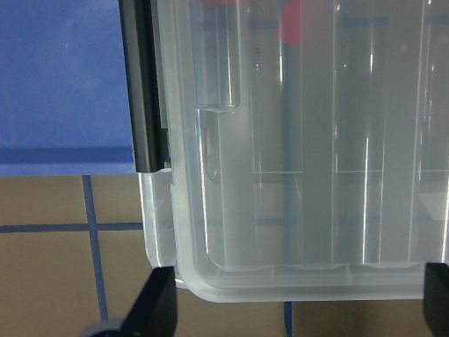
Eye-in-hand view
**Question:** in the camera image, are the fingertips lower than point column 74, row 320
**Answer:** No.

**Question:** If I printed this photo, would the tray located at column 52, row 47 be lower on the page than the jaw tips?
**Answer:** No.

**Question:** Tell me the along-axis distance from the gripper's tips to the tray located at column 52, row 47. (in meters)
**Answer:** 0.296 m.

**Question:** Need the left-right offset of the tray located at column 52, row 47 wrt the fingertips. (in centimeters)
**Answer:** 24.8 cm to the left.

